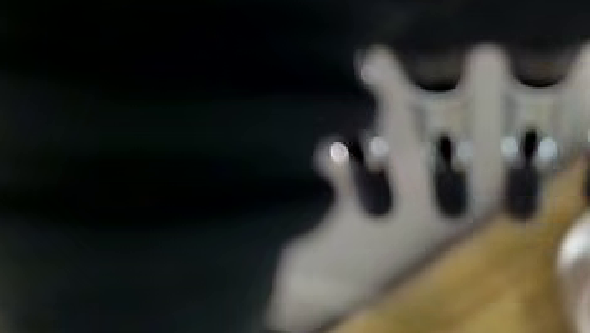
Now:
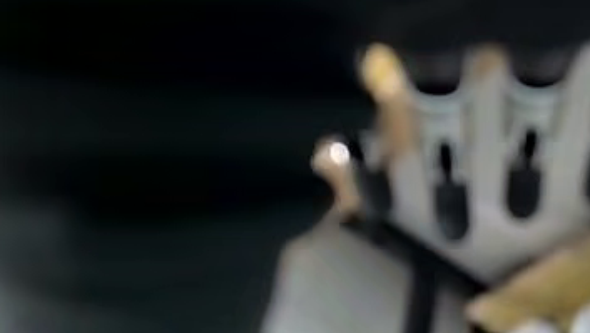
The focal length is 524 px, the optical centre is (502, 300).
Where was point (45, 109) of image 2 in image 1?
on the gripper
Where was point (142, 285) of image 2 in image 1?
on the gripper
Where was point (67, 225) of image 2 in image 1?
on the gripper
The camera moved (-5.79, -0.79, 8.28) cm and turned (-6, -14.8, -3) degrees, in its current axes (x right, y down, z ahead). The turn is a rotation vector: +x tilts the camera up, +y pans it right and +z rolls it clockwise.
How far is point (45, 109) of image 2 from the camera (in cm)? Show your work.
Match in image 1: it moves with the camera, so can't triangulate
Estimated depth ≈ 5.3 cm
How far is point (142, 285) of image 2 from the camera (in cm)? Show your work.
Match in image 1: it moves with the camera, so can't triangulate
Estimated depth ≈ 6.9 cm
